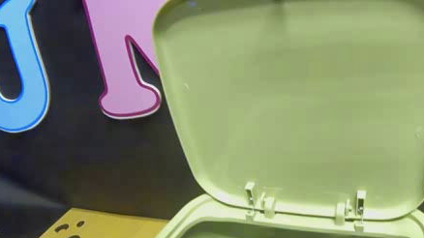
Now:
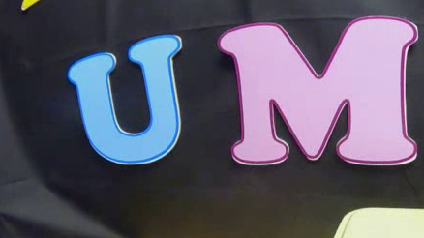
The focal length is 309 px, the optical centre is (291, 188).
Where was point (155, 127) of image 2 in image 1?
[28, 89]
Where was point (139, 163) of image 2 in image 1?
[25, 130]
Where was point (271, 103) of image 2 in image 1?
[127, 40]
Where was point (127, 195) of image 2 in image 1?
[36, 161]
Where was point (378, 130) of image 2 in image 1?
hidden
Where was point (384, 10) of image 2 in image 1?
out of view
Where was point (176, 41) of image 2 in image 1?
out of view
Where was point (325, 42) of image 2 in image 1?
out of view
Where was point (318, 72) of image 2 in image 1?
out of view
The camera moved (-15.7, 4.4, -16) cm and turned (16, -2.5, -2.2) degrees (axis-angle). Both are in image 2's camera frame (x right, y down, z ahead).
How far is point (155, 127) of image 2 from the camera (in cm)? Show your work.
Same point in image 1: (28, 89)
Lens distortion: too large to triangulate
Estimated depth ≈ 59.1 cm
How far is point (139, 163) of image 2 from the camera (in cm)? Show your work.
Same point in image 1: (25, 130)
Lens distortion: too large to triangulate
Estimated depth ≈ 65.7 cm
